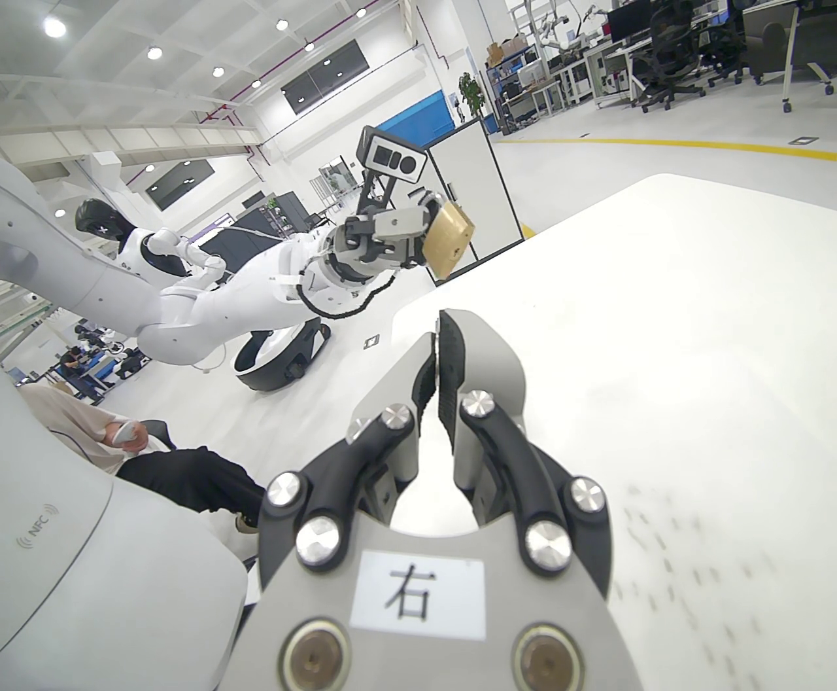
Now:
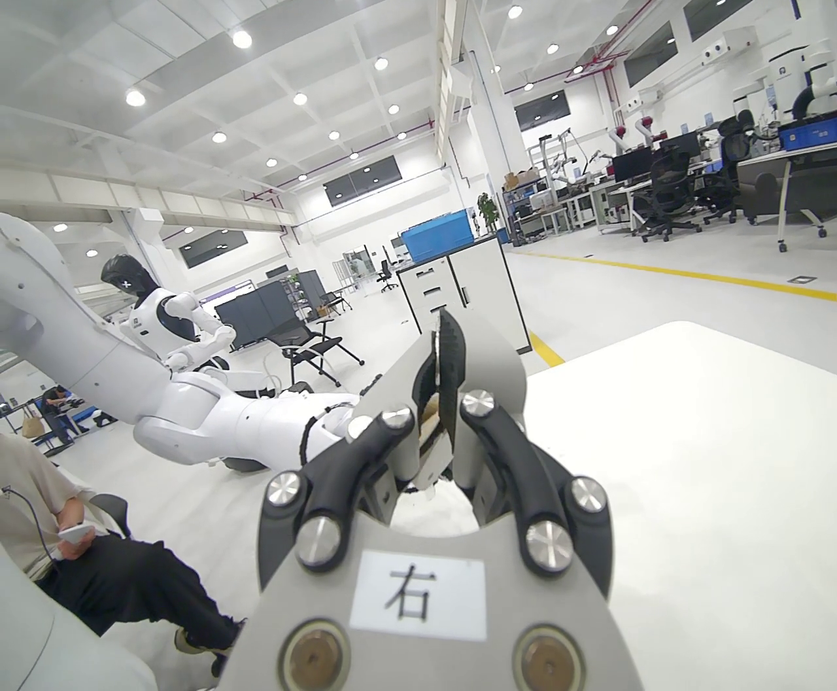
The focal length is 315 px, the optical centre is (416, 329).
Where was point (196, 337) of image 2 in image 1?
[188, 273]
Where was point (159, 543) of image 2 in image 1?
[203, 447]
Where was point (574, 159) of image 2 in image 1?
[566, 19]
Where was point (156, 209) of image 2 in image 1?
[110, 151]
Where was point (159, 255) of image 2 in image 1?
[128, 201]
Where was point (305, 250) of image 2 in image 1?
[277, 171]
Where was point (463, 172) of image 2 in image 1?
[439, 49]
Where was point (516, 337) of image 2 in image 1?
[508, 233]
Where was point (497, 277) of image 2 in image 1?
[485, 170]
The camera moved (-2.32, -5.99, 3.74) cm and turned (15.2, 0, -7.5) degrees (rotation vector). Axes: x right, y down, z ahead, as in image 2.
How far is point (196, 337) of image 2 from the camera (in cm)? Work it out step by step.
In image 1: (188, 273)
Lens distortion: small
Without the rotation = (188, 273) rotated by (-15.2, 0, 7.5) degrees = (197, 328)
Parallax in y = 328 - 337 = -9 px, too small to triangulate
Depth ~ 160.0 cm
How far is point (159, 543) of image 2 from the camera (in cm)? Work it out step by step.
In image 1: (203, 447)
Lens distortion: too large to triangulate
Depth ~ 73.8 cm
